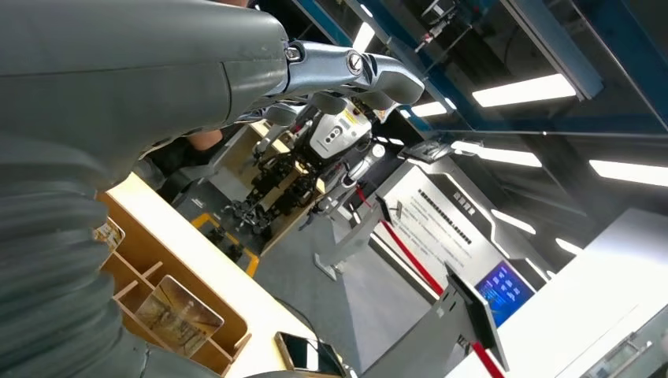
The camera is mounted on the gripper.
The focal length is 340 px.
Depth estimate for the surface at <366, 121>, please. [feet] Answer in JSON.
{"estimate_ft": 6.9}
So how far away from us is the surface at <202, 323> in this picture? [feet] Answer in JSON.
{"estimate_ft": 0.9}
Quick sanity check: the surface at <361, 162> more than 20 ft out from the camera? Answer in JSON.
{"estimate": false}
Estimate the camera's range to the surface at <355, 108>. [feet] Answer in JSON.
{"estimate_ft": 6.9}
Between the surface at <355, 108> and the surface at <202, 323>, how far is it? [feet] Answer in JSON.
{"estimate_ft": 6.4}
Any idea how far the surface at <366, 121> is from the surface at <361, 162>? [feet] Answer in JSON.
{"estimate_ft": 0.9}
